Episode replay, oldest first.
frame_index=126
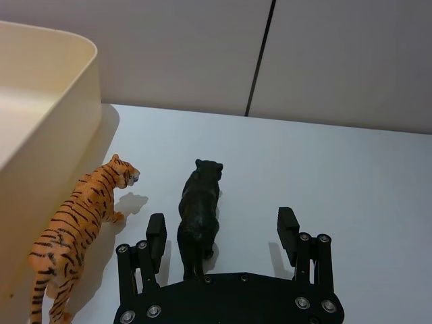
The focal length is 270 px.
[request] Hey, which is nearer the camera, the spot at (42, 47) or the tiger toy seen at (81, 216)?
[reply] The tiger toy seen at (81, 216) sits closer.
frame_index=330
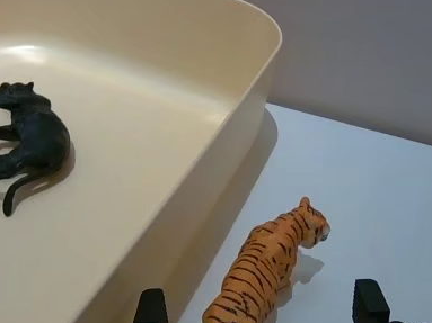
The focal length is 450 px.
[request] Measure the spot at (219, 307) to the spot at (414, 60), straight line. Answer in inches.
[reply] It's about 9.0 inches.
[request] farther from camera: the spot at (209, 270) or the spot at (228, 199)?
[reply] The spot at (228, 199) is the farther one.
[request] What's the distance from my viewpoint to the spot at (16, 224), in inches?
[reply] Looks like 10.2 inches.
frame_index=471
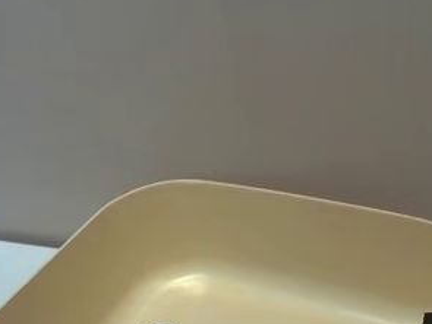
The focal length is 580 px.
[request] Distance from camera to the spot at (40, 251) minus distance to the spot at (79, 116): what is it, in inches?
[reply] Roughly 3.9 inches farther from the camera.
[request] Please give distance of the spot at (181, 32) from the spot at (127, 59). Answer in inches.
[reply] ~1.6 inches
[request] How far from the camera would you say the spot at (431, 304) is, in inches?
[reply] The depth is 12.9 inches.
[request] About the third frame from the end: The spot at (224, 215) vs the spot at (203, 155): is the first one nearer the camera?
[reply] yes
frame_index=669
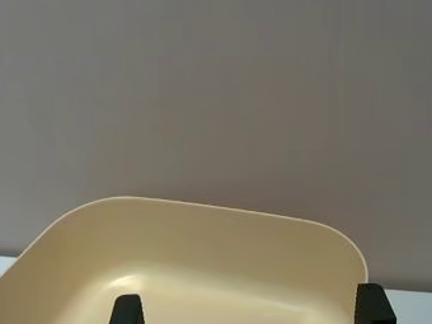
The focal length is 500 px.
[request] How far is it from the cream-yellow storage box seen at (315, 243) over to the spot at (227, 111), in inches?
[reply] Roughly 4.4 inches in a straight line.
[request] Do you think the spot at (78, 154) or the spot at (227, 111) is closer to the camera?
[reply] The closer one is the spot at (227, 111).
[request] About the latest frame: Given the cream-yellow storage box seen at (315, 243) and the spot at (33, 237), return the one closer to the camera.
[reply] The nearer one is the cream-yellow storage box seen at (315, 243).
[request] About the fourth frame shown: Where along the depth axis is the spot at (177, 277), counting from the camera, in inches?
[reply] Around 16.5 inches.
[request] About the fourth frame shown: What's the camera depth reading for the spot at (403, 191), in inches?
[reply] Maybe 13.0 inches.
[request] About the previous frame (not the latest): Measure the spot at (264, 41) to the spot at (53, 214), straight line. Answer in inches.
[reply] About 9.8 inches, straight-line.
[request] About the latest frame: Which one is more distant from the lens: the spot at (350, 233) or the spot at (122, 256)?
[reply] My answer is the spot at (122, 256).
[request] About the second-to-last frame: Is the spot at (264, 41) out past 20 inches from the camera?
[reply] no
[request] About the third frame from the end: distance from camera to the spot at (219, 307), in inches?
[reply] About 6.4 inches from the camera.
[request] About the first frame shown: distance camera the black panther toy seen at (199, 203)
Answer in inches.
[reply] Around 6.5 inches.
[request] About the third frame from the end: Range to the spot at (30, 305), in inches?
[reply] I'd say 8.8 inches.
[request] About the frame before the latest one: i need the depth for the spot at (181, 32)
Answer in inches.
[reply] It's about 12.5 inches away.
